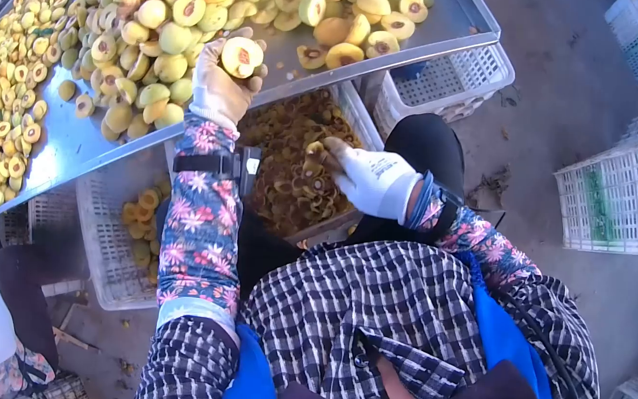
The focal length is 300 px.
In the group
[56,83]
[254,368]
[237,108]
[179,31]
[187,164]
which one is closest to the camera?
[254,368]

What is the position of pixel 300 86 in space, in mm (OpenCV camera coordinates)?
(-26, -172, 432)

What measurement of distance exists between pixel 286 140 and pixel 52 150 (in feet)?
2.058

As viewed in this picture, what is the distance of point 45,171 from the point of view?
532mm

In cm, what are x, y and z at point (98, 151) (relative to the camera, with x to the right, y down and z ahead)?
(-46.7, -9.1, 50.0)

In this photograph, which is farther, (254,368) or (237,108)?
(237,108)

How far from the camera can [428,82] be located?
826mm

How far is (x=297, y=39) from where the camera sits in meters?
0.502

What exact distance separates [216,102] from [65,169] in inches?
20.58

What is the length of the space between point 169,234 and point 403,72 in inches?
31.54

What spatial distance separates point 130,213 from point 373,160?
2.444ft

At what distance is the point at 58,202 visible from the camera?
800 mm

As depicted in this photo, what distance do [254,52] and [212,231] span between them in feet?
0.786

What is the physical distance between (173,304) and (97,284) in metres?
0.565

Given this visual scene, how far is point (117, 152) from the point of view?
45.4 cm

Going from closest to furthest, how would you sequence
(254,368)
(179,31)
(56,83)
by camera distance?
(254,368) → (179,31) → (56,83)

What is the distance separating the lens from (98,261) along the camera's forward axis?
0.633 metres

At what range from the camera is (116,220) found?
0.758m

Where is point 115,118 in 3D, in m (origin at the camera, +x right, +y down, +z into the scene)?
(-0.387, -0.147, 0.456)

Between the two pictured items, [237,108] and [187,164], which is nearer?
[187,164]

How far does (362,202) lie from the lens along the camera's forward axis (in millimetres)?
381

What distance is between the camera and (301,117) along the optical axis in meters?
0.762

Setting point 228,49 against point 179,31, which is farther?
point 179,31
